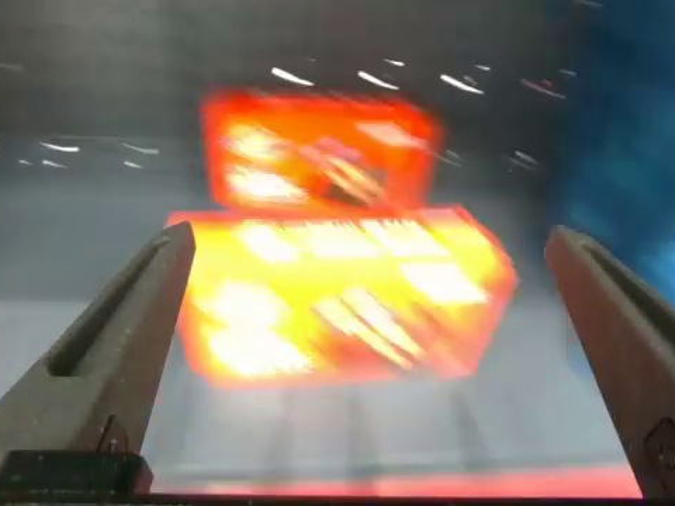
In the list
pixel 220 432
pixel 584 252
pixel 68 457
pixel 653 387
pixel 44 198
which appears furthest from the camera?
pixel 44 198

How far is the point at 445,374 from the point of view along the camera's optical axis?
337 mm

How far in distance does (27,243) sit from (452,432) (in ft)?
1.225

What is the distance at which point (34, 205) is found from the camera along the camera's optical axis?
41.9 centimetres

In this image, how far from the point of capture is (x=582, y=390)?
33.3 cm

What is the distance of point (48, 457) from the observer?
0.060 metres

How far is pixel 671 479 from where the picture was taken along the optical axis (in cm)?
7.7

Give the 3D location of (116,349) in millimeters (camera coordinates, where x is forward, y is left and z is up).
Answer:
(80, 39, -17)

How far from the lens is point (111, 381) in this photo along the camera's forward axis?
0.247ft

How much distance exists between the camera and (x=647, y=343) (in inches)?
3.32

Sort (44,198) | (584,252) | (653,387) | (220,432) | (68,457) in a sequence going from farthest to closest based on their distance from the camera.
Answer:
(44,198) → (220,432) → (584,252) → (653,387) → (68,457)

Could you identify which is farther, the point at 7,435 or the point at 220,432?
the point at 220,432

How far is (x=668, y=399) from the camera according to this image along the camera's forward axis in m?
0.078

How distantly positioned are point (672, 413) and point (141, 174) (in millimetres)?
460

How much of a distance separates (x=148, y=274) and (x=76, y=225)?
366mm

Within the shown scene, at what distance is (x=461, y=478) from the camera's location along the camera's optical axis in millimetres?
284

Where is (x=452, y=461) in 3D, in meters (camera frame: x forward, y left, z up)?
(0.291, -0.073, -0.133)

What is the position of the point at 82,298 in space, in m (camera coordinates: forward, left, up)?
(0.357, 0.198, -0.035)

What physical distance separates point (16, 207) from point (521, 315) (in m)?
0.452

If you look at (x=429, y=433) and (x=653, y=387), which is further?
(x=429, y=433)

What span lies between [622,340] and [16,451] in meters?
0.105

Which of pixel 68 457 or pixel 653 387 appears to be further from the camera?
pixel 653 387

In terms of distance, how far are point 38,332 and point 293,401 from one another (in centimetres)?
19.1
